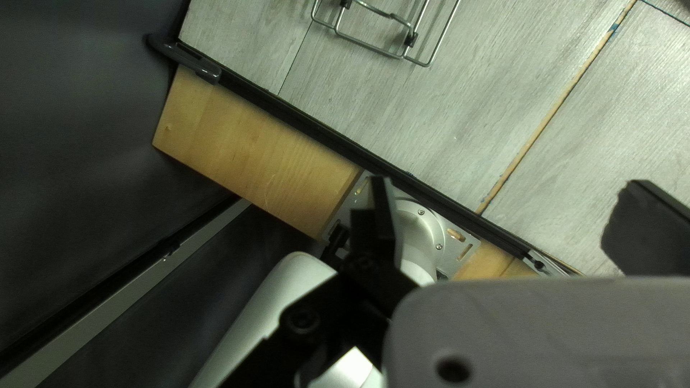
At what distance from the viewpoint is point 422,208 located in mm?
508

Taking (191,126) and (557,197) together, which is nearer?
(557,197)

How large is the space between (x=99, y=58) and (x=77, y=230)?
0.711 ft

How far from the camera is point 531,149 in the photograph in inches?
18.92

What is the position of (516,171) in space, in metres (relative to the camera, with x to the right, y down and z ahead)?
(0.220, -0.029, 0.492)

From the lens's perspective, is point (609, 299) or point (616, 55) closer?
point (609, 299)

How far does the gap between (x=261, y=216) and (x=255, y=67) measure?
48.7 centimetres

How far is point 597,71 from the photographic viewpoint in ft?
1.453

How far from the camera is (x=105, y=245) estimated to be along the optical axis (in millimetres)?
550

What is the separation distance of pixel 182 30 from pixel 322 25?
0.640 feet

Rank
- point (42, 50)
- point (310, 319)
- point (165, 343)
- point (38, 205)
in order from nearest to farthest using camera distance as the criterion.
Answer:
point (310, 319) → point (42, 50) → point (38, 205) → point (165, 343)

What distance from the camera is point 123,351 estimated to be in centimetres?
50.5

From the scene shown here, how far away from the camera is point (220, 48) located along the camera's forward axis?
519 millimetres

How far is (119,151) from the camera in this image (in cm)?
51.6

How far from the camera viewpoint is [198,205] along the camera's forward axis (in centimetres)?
78.3

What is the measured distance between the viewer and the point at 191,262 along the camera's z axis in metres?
0.695

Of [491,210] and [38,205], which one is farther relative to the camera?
[491,210]

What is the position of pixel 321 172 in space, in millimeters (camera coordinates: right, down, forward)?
(-29, -31, 543)

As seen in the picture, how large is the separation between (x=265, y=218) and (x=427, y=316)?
0.898m

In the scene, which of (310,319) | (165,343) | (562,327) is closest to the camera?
(562,327)

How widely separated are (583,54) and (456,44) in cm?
14.2

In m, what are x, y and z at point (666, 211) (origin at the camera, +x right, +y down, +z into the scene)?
(0.103, 0.006, 0.123)

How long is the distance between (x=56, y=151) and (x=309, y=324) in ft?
1.494
